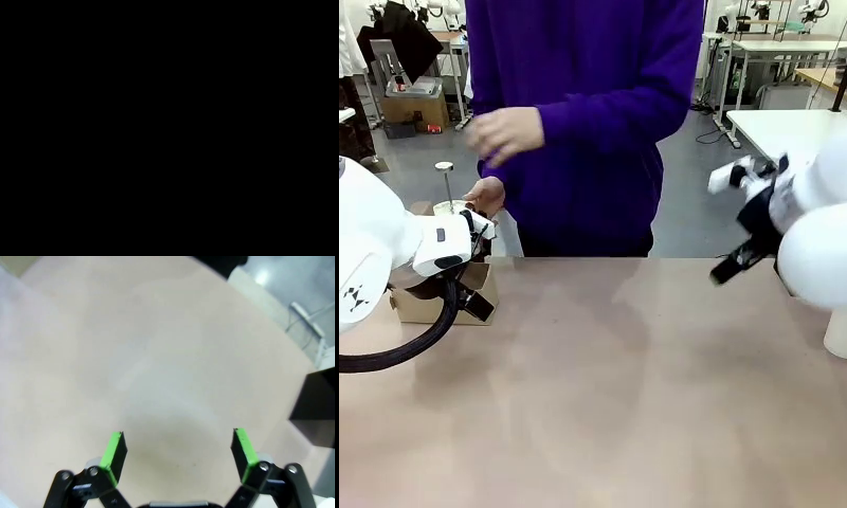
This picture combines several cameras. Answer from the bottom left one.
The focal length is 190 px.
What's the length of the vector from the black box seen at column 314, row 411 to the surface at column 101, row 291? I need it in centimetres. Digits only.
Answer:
43
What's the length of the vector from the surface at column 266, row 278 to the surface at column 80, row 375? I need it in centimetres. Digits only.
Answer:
190
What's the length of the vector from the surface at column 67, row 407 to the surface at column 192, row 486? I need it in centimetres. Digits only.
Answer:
24
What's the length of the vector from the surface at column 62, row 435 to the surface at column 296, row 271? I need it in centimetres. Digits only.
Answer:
254
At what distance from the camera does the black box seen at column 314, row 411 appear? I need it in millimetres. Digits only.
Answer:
260
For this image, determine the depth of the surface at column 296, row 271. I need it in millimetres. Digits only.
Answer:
1550
